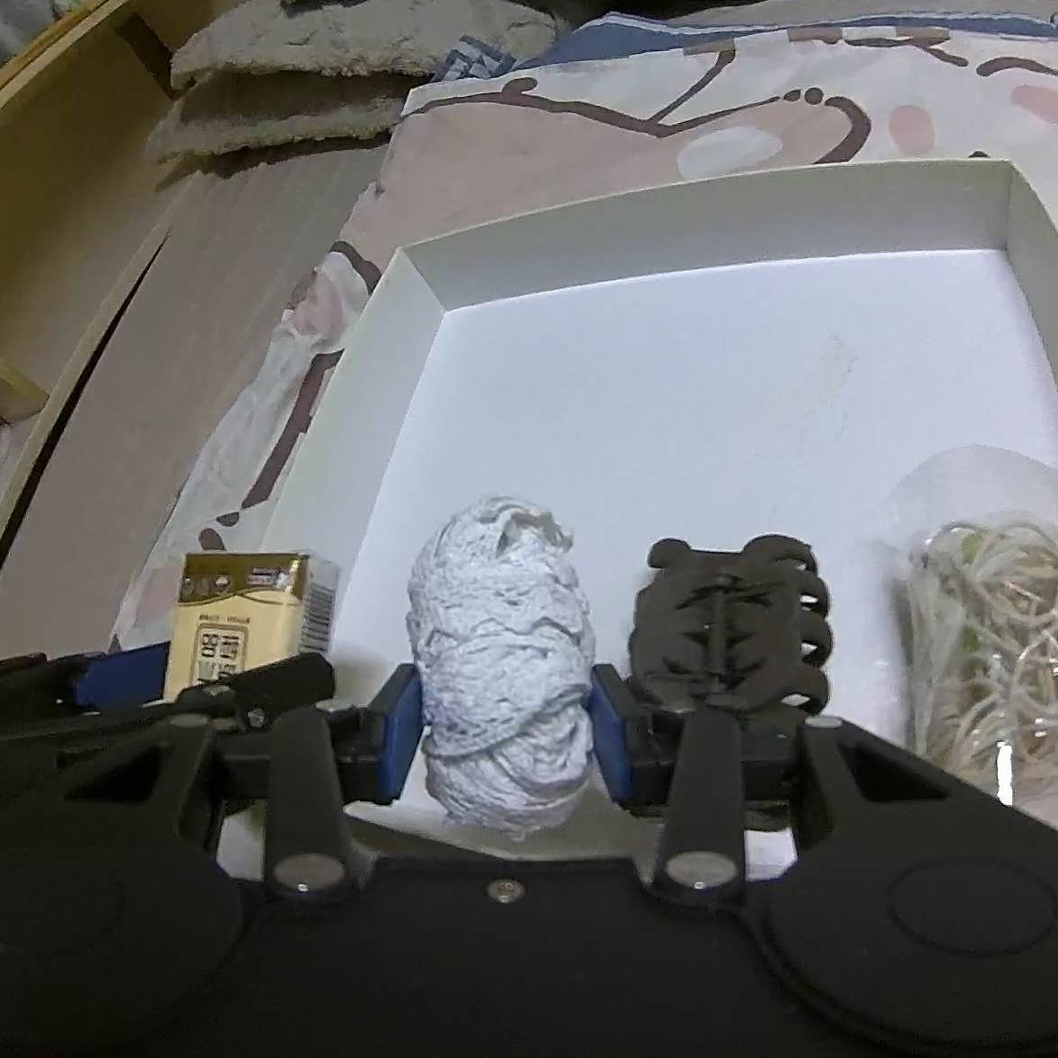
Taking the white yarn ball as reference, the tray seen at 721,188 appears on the right side in the photo.
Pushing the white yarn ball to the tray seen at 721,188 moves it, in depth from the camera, farther
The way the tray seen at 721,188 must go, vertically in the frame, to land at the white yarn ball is down.
